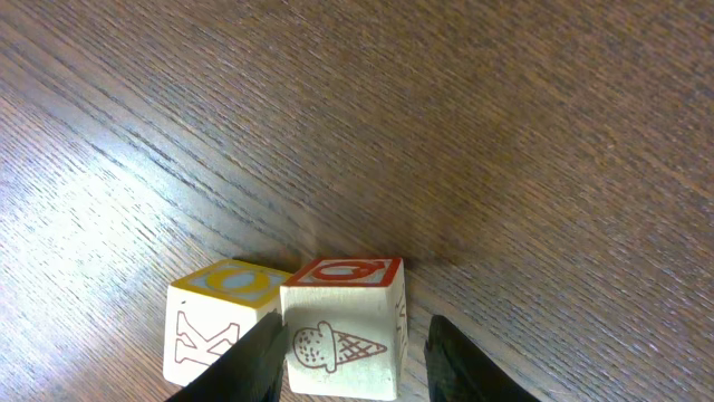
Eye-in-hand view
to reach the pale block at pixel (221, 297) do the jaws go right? no
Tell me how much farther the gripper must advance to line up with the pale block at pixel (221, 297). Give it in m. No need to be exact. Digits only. 0.01
